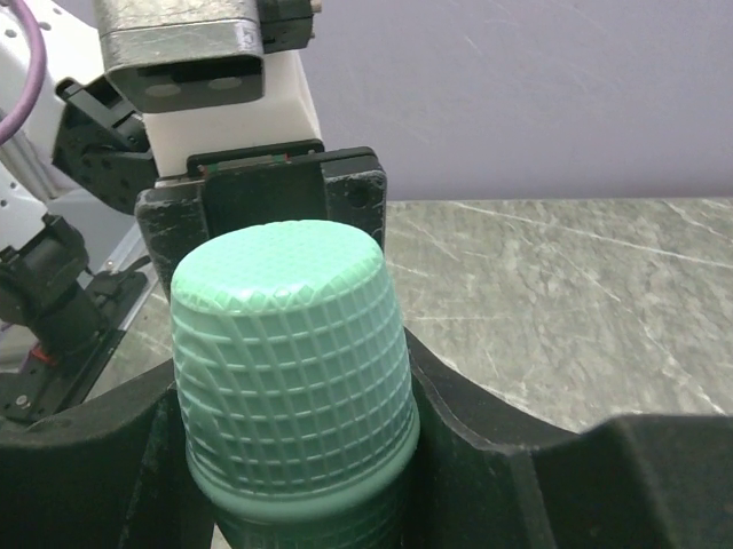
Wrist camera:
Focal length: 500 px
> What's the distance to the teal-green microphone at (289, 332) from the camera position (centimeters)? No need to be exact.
approximately 7 cm
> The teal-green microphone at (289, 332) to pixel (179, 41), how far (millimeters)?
approximately 91 mm
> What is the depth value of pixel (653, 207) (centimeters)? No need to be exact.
approximately 57 cm
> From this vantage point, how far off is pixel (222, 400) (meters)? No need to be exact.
approximately 0.07 m
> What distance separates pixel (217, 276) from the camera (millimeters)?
approximately 75 mm
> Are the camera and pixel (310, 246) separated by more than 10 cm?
no
